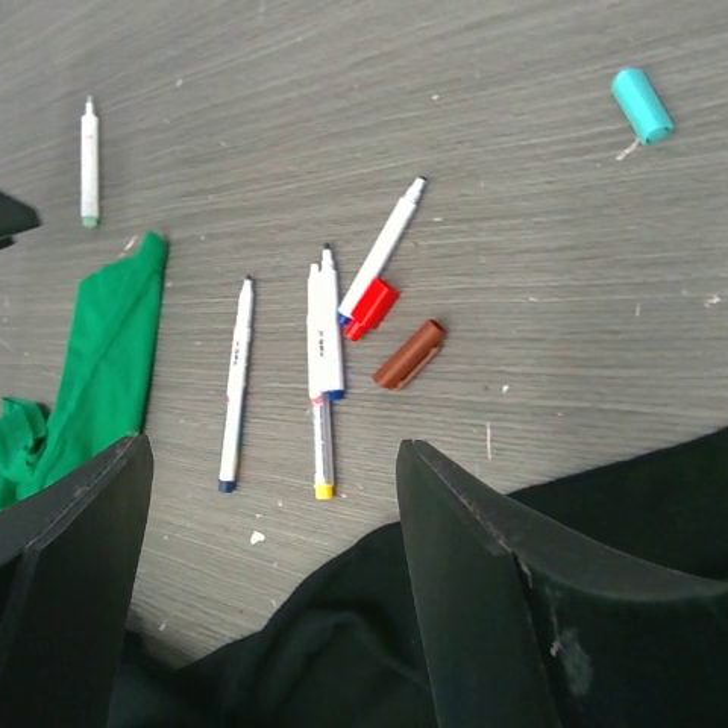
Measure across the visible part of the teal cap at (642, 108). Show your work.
Actual size ≈ 3.2 cm
Edge pixels: (622, 71), (660, 140)
Apparent size = sqrt((660 - 622)^2 + (140 - 71)^2) = 79 px
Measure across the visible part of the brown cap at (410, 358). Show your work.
Actual size ≈ 4.2 cm
Edge pixels: (382, 387), (443, 326)
Apparent size = sqrt((443 - 382)^2 + (387 - 326)^2) = 86 px
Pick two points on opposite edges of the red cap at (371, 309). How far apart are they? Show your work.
Actual size ≈ 3.5 cm
Edge pixels: (351, 340), (388, 284)
Apparent size = sqrt((388 - 351)^2 + (340 - 284)^2) = 67 px
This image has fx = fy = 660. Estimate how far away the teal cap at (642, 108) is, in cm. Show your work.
Depth = focal length * actual size / apparent size = 660 * 3.2 / 79 = 26.7 cm
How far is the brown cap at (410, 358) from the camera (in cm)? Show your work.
Depth = focal length * actual size / apparent size = 660 * 4.2 / 86 = 32.2 cm
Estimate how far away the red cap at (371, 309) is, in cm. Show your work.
Depth = focal length * actual size / apparent size = 660 * 3.5 / 67 = 34.5 cm
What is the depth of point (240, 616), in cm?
38.7
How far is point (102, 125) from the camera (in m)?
0.53
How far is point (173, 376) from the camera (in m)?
0.44
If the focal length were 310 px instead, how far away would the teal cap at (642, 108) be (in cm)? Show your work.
Depth = focal length * actual size / apparent size = 310 * 3.2 / 79 = 12.6 cm
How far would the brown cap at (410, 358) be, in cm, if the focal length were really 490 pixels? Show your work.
Depth = focal length * actual size / apparent size = 490 * 4.2 / 86 = 23.9 cm
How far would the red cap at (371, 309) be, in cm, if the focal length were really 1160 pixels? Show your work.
Depth = focal length * actual size / apparent size = 1160 * 3.5 / 67 = 60.6 cm
